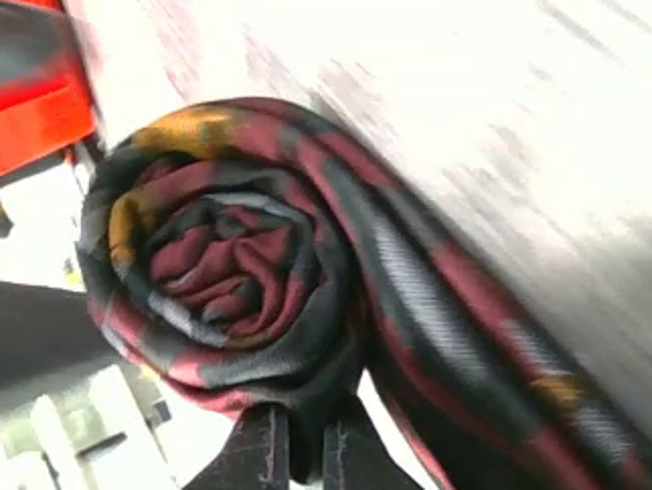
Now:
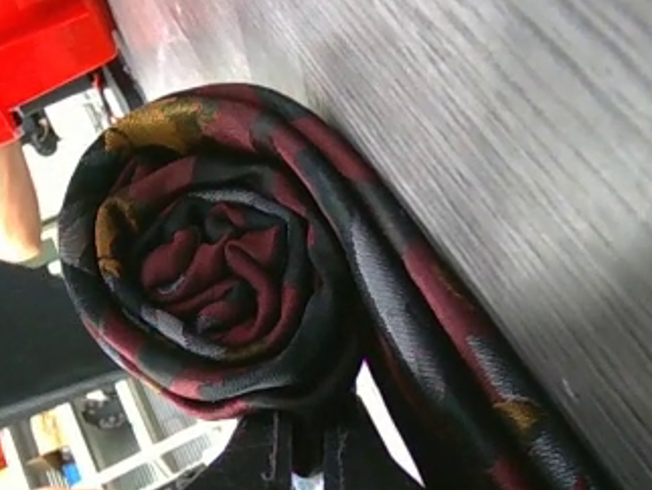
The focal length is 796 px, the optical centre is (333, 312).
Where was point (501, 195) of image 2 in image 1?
[529, 188]
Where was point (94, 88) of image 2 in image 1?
[66, 163]
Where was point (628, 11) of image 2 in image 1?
out of view
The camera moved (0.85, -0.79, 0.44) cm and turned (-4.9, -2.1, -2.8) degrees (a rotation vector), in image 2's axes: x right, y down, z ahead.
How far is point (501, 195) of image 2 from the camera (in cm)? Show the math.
In image 1: (529, 188)
Lens distortion: small
Corrected for the turn = (529, 188) rotated by (4.9, 2.1, 2.8) degrees = (572, 126)
Disparity in x = 572 - 501 = 71 px
Pixels from centre = 572 - 333 = 239 px
Depth = (focal length · move right - pixels from centre · move ahead) / disparity = (796 · 0.85 - 239 · 0.44) / 71 = (676.6 - 105.16) / 71 = 571.44 / 71 = 8.0 cm
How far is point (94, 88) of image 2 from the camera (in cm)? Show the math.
In image 1: (66, 163)
Lens distortion: small
Corrected for the turn = (66, 163) rotated by (4.9, 2.1, 2.8) degrees = (102, 81)
Disparity in x = 102 - 94 = 8 px, too small to triangulate
Depth by eye ≈ 49.4 cm
